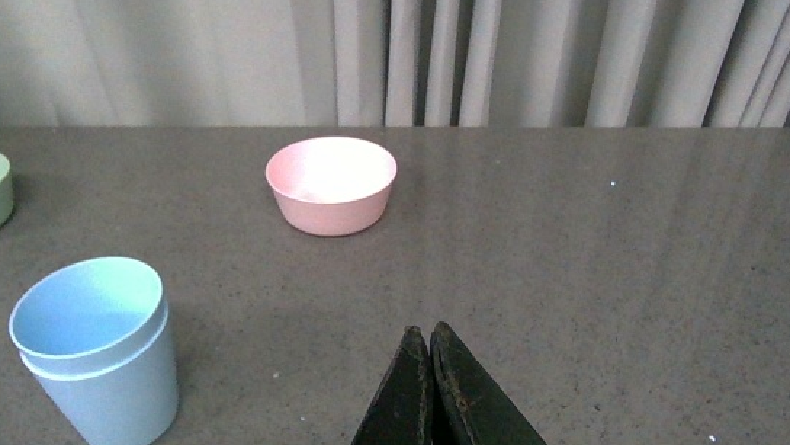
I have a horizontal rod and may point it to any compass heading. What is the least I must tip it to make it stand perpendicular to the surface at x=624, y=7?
About 3 degrees.
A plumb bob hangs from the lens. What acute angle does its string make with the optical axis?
About 55 degrees.
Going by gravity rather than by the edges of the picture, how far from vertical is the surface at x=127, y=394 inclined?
About 8 degrees.
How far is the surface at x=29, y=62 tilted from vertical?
About 3 degrees.
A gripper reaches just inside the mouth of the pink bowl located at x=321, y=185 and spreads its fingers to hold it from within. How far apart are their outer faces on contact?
About 119 millimeters.
